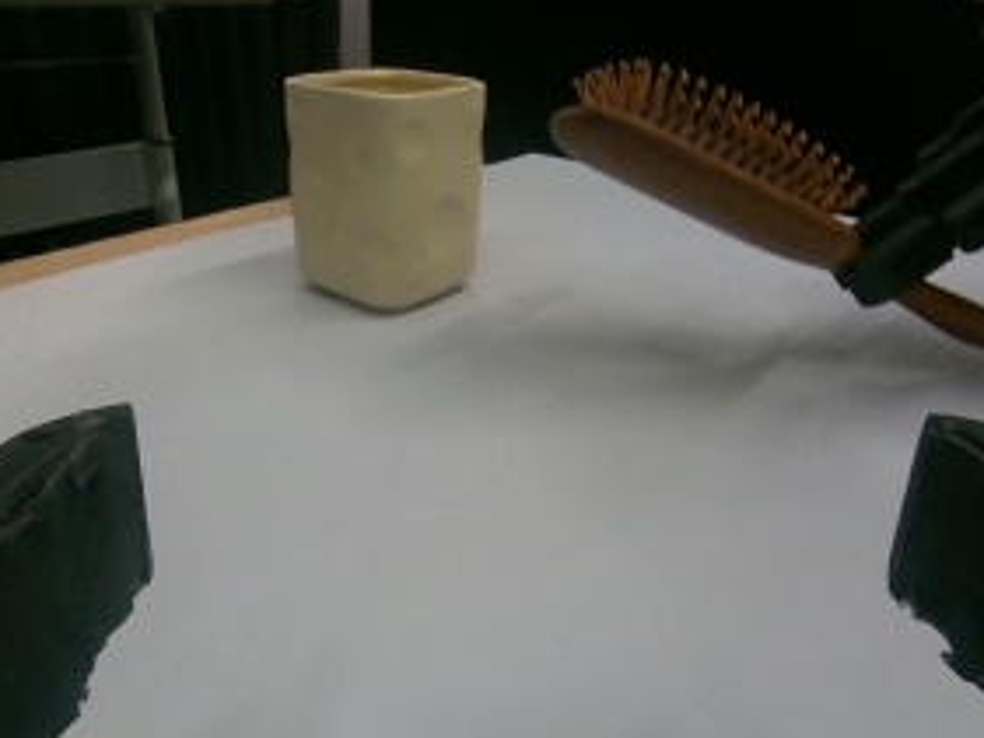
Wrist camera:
The span of the cream ceramic cup located at (383, 120) from edge to edge is 9.7 cm.
